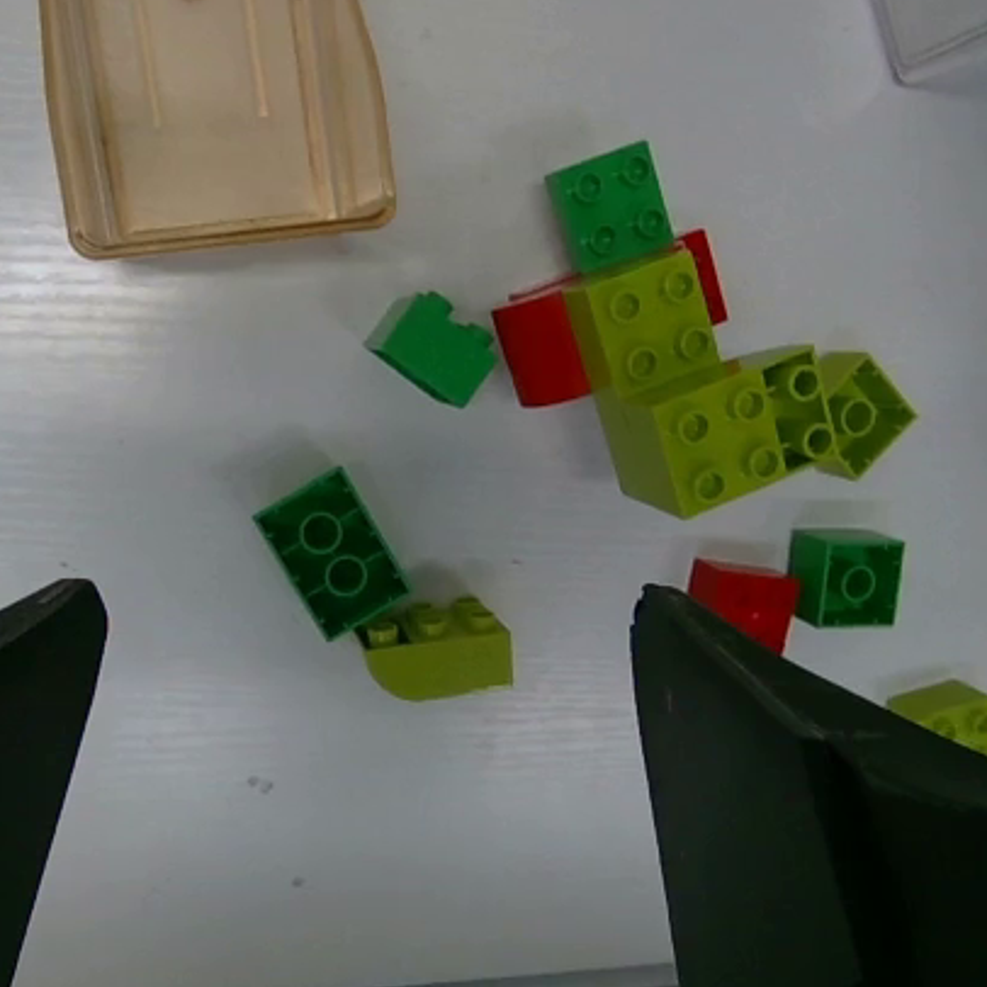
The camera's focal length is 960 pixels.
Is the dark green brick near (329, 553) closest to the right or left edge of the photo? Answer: left
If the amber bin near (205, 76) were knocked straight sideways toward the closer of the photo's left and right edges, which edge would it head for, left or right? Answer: left
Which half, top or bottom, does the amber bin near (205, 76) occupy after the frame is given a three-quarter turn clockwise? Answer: bottom
